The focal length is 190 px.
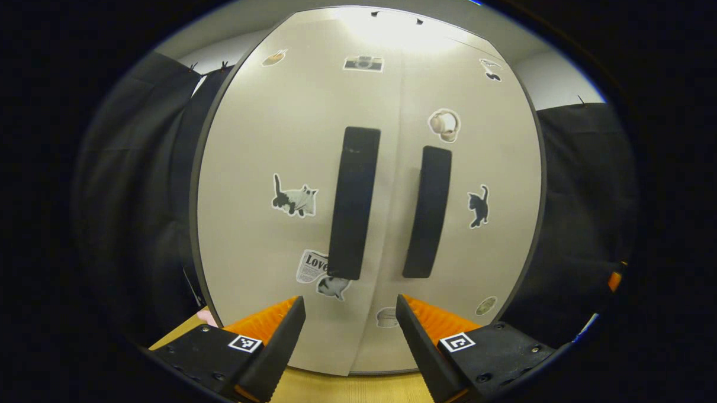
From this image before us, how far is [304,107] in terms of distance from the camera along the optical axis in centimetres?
17.3

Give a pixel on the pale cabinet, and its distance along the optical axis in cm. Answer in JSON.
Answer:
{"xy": [270, 141], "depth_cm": 17.6}

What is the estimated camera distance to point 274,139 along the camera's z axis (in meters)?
0.176

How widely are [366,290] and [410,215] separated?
0.351 ft

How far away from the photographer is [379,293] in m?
0.192

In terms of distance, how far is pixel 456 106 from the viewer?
17.9 centimetres

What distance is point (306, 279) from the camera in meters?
0.189

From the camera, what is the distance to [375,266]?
18.8 cm

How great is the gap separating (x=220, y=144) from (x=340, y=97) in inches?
5.99

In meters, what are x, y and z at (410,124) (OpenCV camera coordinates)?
(0.055, -0.092, 0.178)

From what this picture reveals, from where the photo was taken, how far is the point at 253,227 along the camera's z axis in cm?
18.3

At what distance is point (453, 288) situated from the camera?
19.9 cm

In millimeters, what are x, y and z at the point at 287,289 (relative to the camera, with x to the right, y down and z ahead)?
(-83, 117, 189)

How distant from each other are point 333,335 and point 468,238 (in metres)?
0.228

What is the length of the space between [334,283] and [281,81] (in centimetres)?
27.4
